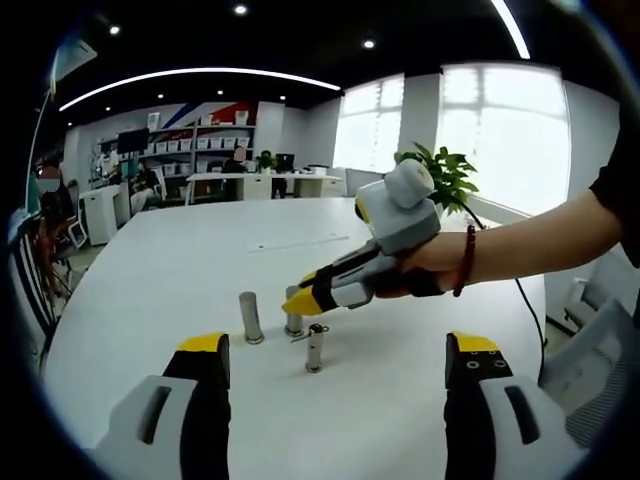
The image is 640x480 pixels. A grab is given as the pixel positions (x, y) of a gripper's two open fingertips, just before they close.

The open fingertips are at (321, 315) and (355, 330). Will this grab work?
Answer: No

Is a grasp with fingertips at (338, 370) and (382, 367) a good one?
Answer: No

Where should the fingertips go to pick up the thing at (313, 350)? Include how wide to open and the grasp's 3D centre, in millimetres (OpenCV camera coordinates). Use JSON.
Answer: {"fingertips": [[292, 336], [338, 363]], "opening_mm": 57, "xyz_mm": [-18, 105, 190]}

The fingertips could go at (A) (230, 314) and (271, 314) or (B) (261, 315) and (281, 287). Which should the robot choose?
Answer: A

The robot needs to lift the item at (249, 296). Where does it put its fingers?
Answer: [[233, 319], [267, 316]]

